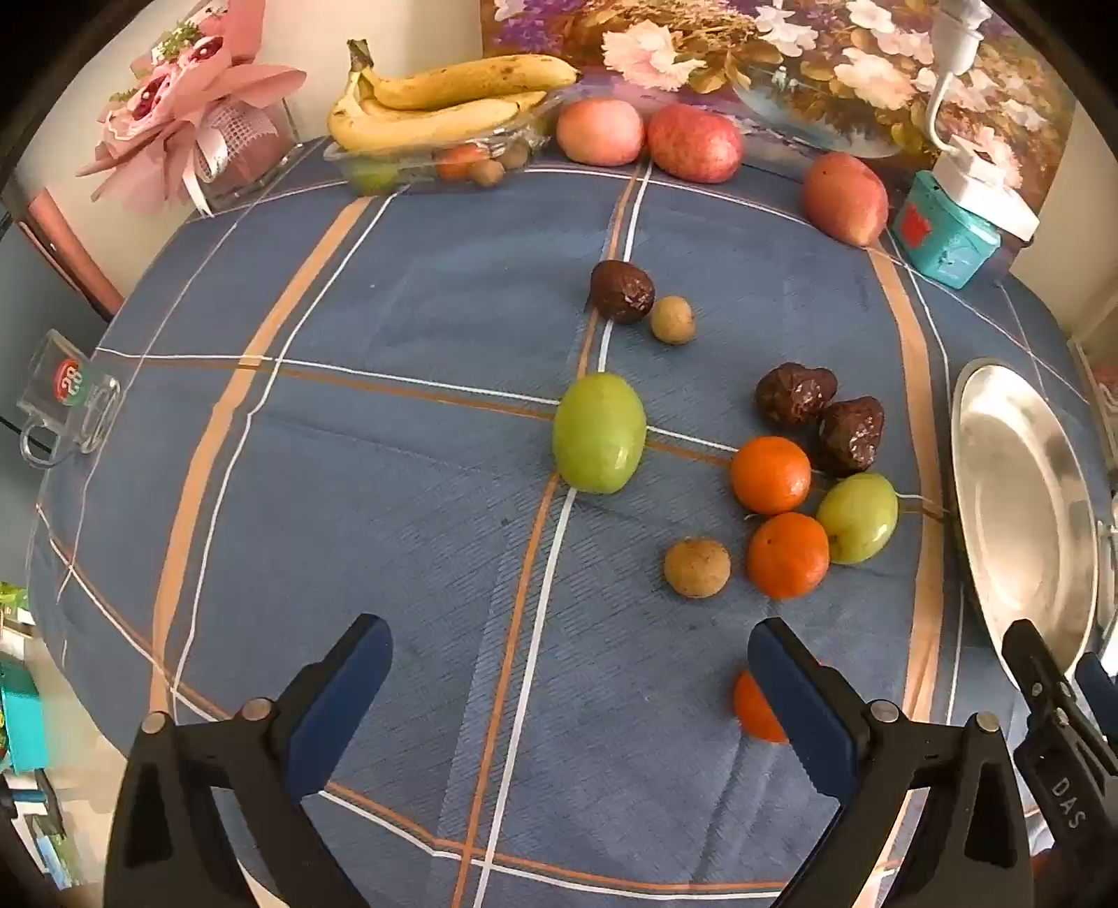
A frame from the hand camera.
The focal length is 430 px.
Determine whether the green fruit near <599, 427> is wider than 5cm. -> no
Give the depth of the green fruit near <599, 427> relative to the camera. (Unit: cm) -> 16.5cm
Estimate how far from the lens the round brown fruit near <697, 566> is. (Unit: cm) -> 15.8cm
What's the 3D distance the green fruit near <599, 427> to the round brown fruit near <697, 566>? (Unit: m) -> 0.066m
